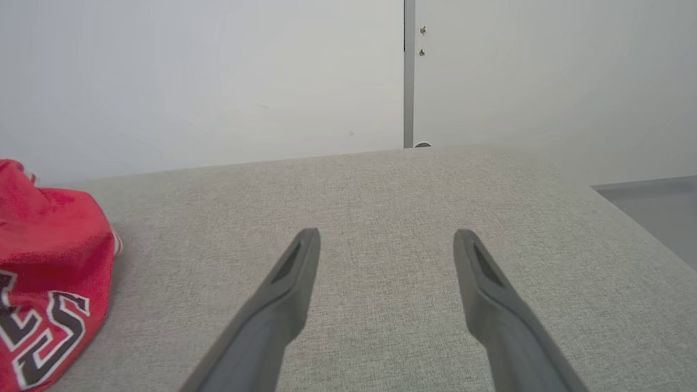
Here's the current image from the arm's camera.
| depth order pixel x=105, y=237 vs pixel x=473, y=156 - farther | Pixel x=473, y=156 |
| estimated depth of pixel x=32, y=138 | 58.8 cm |
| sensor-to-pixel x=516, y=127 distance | 69.5 cm |
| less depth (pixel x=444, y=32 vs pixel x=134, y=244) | Pixel x=134, y=244 |
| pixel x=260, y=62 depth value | 55.8 cm |
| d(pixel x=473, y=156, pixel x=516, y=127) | 36.6 cm |
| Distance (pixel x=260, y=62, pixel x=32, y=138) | 39.6 cm |
